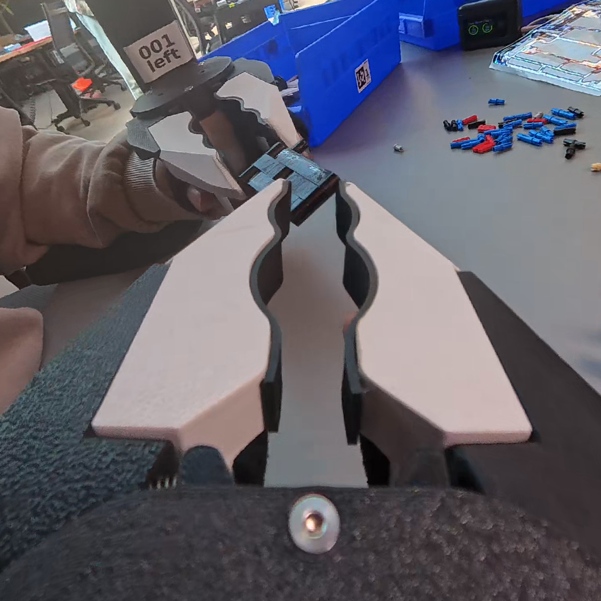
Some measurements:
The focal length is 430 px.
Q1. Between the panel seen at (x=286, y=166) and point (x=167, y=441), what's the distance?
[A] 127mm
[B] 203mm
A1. [A] 127mm

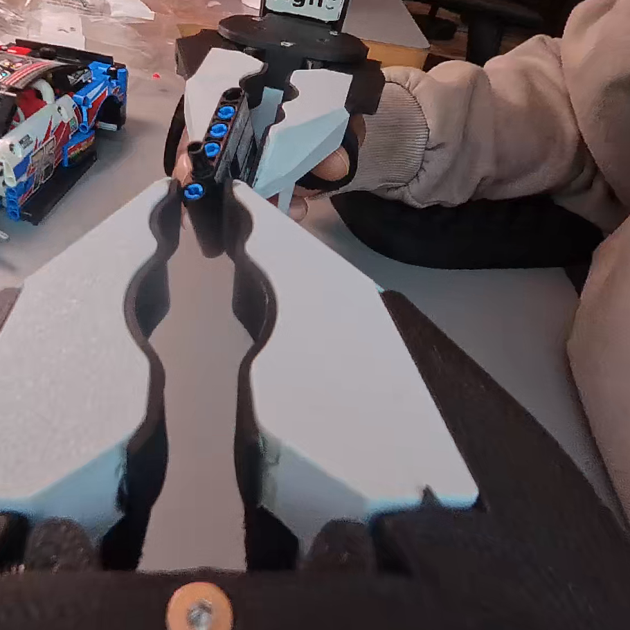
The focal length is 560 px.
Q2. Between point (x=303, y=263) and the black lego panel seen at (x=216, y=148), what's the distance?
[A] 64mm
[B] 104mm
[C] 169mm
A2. [A] 64mm

